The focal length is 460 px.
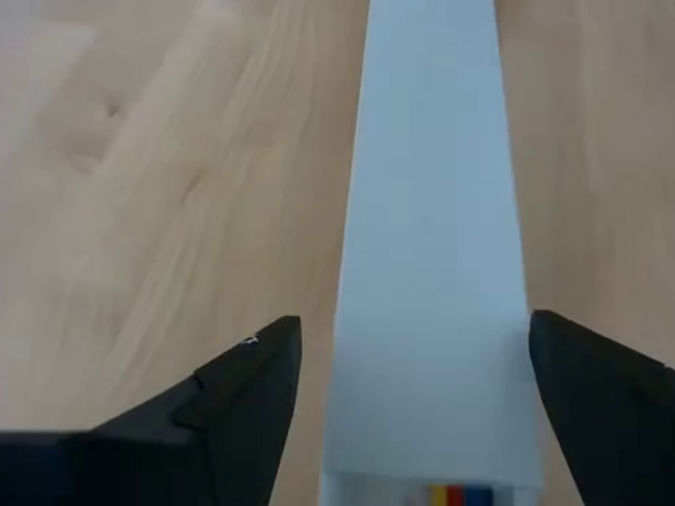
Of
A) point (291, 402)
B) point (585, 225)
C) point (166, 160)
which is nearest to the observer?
point (291, 402)

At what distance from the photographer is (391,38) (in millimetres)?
166

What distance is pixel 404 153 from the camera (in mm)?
140

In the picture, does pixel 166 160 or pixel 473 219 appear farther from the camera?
pixel 166 160

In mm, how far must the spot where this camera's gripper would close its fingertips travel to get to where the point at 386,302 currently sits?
12

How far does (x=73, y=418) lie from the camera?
15.8 centimetres

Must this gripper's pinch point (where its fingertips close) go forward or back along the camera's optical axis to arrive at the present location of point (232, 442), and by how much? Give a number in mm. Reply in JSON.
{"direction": "back", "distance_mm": 41}

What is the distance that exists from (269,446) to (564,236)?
0.15 m

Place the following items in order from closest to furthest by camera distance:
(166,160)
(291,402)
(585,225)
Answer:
(291,402), (585,225), (166,160)

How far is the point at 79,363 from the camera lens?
167 millimetres

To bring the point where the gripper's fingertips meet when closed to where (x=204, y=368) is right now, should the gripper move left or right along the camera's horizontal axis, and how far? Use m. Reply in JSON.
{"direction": "left", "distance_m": 0.040}

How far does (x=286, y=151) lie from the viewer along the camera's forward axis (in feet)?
0.70

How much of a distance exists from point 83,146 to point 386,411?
0.633 ft

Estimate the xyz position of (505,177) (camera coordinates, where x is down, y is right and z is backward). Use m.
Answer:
(-0.022, 0.050, -0.132)

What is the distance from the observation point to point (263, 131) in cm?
21.9

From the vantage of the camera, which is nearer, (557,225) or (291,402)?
(291,402)

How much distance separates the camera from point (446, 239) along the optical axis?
12.4 cm

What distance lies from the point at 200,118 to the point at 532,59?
176mm

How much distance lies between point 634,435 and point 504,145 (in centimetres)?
9.6

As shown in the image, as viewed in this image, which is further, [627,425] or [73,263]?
[73,263]

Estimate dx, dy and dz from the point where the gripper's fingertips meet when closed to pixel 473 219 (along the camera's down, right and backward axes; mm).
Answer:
(-29, 20, -18)

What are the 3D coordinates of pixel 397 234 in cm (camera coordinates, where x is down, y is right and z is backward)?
(-0.5, 1.7, -12.6)

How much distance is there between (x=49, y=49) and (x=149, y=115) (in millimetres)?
80

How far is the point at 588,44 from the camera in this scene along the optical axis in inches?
9.57

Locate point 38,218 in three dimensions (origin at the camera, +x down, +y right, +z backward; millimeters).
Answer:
(-14, -125, -200)

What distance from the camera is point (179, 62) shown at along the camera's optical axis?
24.6cm

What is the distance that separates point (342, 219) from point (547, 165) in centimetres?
9.8
